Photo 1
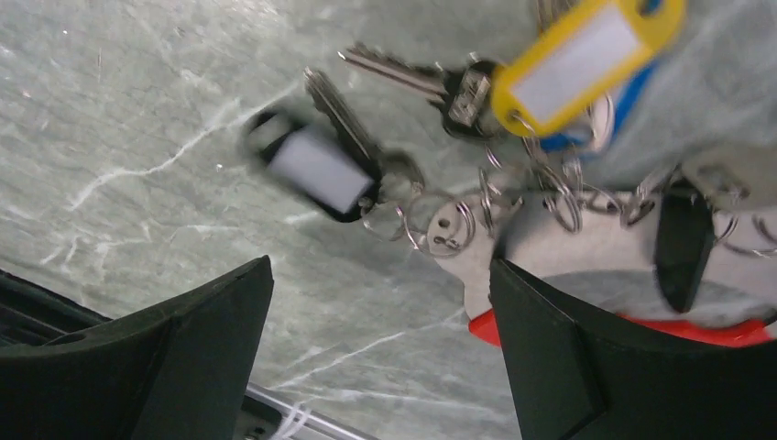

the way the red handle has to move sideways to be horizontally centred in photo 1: left.
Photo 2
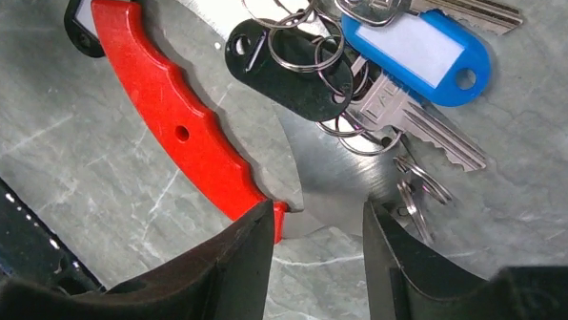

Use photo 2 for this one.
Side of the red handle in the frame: left.
